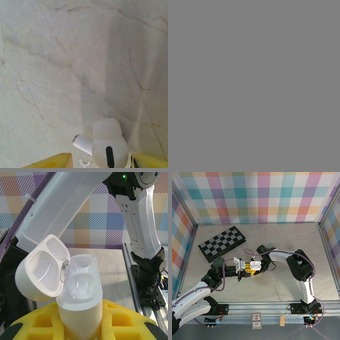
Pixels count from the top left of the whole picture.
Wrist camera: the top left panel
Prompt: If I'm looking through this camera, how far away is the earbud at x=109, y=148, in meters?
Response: about 0.094 m

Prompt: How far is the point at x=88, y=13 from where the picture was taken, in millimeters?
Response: about 93 mm

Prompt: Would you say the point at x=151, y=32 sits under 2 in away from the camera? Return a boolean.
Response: false

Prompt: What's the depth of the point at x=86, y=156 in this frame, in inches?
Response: about 4.7 in

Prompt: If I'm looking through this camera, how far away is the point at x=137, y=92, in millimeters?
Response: about 86 mm

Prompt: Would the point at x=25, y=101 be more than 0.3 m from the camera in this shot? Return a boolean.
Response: false

